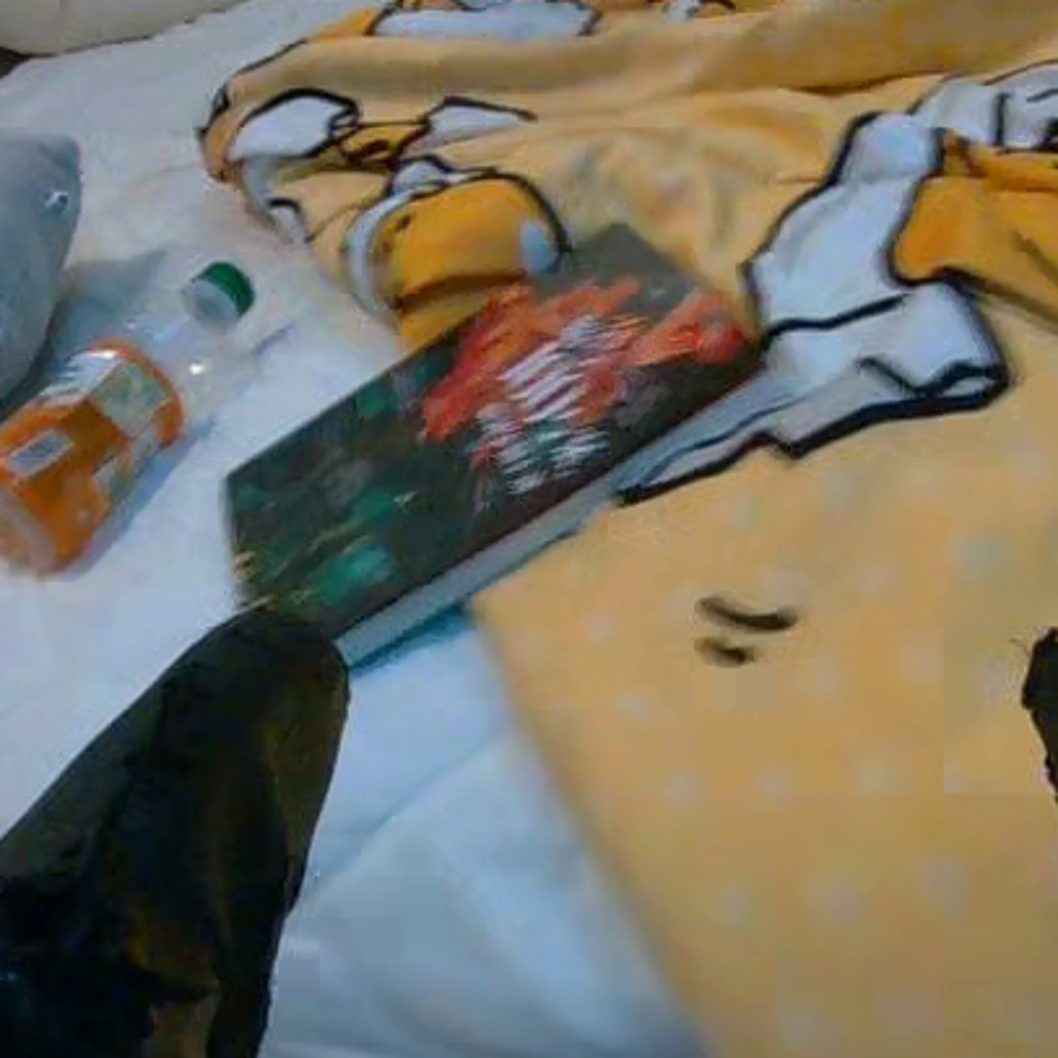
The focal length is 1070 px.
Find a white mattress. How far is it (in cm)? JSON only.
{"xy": [482, 1046], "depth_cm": 29.8}
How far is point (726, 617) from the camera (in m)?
0.274
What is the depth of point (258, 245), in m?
0.631
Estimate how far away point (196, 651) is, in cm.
8.6
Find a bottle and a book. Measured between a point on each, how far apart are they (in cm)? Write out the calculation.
Bottle: at (48, 479), depth ≈ 41.4 cm
Book: at (482, 448), depth ≈ 36.3 cm
Offset across the image ≈ 17.5 cm
Depth offset = 41.4 - 36.3 = 5.1 cm
Total distance = sqrt(offset across the image^2 + depth offset^2) = sqrt(17.5^2 + 5.1^2) = 18.2 cm
